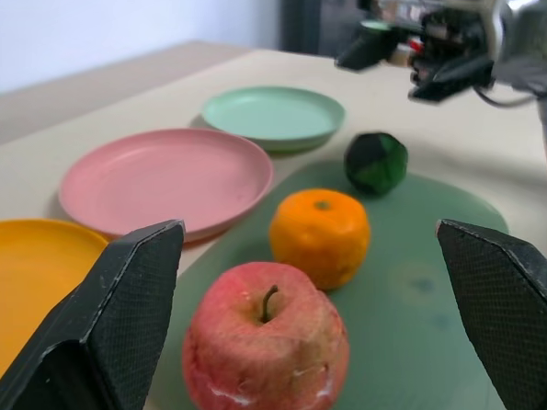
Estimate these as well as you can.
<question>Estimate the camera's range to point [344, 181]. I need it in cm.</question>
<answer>It's roughly 36.5 cm from the lens.</answer>
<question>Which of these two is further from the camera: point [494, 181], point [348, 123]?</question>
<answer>Point [348, 123] is the farther one.</answer>
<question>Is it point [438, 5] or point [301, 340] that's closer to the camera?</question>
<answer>The closer one is point [301, 340].</answer>
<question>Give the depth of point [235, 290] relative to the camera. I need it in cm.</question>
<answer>It's 16.3 cm away.</answer>
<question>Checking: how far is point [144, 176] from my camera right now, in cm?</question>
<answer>I'd estimate 36.7 cm.</answer>
